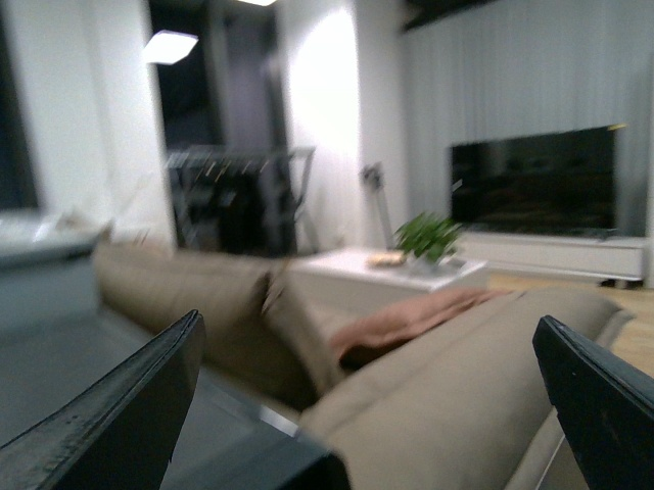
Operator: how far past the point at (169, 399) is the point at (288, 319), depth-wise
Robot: 57.9 centimetres more distance.
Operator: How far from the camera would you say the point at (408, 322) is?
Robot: Estimated at 101.2 centimetres.
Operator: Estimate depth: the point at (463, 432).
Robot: It's about 49.1 centimetres away.
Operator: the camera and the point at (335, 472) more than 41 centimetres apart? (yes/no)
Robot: no
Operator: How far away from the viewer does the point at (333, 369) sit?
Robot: That's 70.9 centimetres.
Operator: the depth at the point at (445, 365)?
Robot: Somewhere near 65.0 centimetres.
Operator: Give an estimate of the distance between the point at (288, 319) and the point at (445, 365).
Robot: That's roughly 26.1 centimetres.
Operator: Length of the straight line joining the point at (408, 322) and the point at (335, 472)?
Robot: Best guess: 75.1 centimetres.
